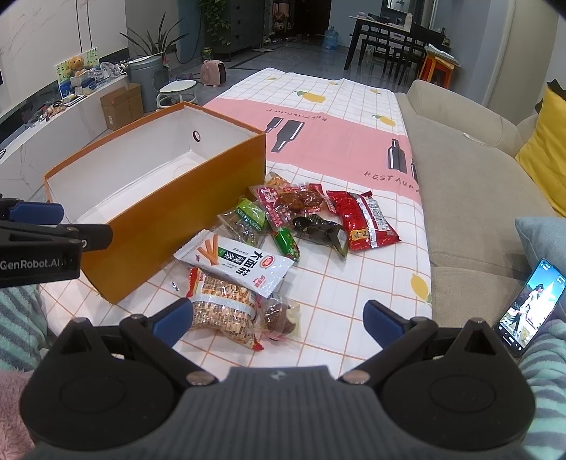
Which one's nearer, the red packet at (368,219) or the brown patterned packet at (223,308)?
The brown patterned packet
Measured from the camera, is the green packet at (248,219) farther than the orange cardboard box at (166,216)? (yes/no)
Yes
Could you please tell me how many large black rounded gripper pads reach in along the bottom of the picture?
Two gripper pads
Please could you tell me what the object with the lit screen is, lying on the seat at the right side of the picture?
It is a smartphone.
How far does the beige sofa at (460,184) sit from the brown patterned packet at (223,308)?
59.4 cm
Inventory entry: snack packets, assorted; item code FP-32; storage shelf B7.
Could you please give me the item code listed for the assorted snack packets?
FP-32
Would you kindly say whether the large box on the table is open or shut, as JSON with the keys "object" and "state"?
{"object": "large box", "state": "open"}
Point (380,75) closer than the beige sofa at (460,184)? (yes/no)
No
